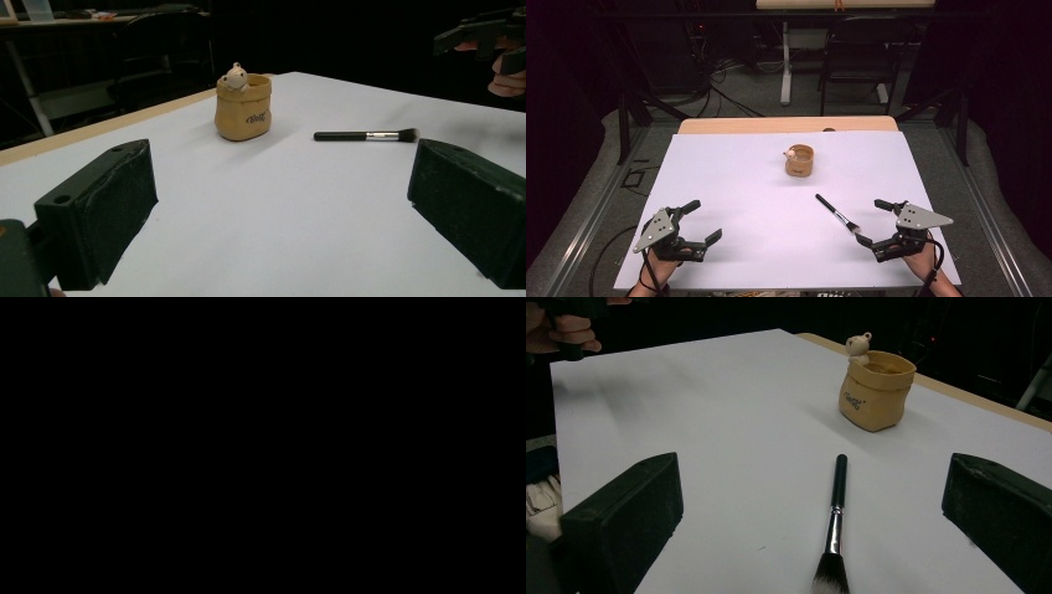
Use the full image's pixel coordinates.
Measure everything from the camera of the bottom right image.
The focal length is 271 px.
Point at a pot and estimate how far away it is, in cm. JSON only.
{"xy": [877, 390], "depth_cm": 30.2}
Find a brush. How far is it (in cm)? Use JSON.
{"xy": [834, 525], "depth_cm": 21.2}
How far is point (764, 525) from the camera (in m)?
0.222
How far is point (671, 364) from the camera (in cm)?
49.6
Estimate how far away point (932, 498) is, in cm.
25.0
